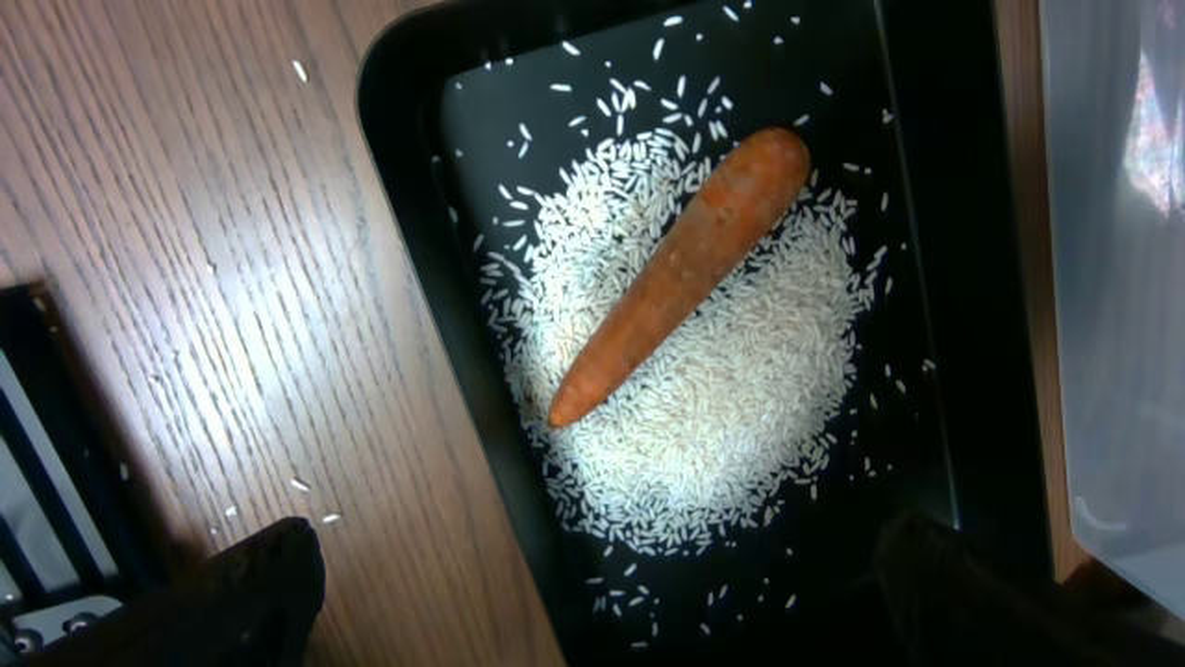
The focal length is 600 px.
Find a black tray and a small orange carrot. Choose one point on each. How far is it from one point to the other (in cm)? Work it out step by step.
Black tray: pixel (935, 371), depth ≈ 24.6 cm
Small orange carrot: pixel (676, 278), depth ≈ 20.0 cm
Difference in the image plane ≈ 11.8 cm
Depth difference = 24.6 - 20.0 = 4.6 cm
Total distance = √(difference in the image plane² + depth difference²) = √(11.8² + 4.6²) = 12.7 cm
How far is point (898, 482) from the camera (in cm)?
25.8
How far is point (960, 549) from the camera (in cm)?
7.7
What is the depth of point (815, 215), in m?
0.224
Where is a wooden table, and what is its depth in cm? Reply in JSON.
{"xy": [186, 278], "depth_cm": 20.9}
